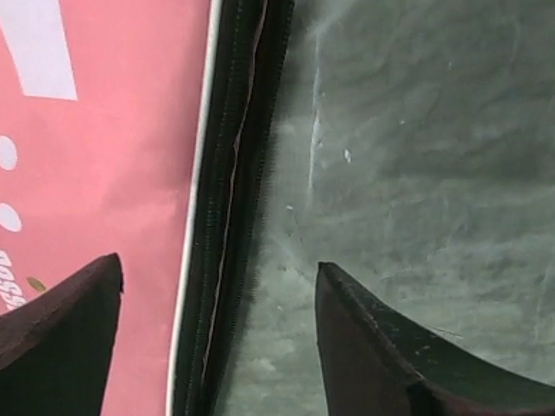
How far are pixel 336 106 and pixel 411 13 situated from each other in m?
0.033

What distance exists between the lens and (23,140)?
18.3 centimetres

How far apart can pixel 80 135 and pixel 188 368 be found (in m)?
0.101

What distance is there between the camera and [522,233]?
0.567 feet

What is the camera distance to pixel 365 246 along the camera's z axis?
19.2cm

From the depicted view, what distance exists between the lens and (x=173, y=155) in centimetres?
16.6

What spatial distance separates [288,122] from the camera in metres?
0.172

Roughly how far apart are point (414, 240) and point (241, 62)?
81mm

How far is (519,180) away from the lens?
163mm

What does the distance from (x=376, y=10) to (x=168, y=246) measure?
97 mm

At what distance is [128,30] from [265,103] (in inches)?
1.71

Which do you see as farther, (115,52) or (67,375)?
(115,52)

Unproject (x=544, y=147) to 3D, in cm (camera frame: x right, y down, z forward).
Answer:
(7.2, -1.6, 15.5)

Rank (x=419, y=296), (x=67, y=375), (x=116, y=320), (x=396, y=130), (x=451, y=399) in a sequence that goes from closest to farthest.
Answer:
(x=451, y=399)
(x=67, y=375)
(x=116, y=320)
(x=396, y=130)
(x=419, y=296)

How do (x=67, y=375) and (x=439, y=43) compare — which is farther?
(x=439, y=43)

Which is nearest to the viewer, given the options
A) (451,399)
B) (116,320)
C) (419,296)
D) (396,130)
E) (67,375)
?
(451,399)

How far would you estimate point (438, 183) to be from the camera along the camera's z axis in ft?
0.560

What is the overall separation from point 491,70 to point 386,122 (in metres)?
0.030

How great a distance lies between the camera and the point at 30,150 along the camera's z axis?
0.184 metres

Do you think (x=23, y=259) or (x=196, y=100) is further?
(x=23, y=259)

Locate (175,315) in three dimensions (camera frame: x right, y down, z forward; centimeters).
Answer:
(-3.7, 3.9, 20.1)

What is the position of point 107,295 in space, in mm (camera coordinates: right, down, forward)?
(-41, 21, 132)

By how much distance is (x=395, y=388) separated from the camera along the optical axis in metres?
0.074
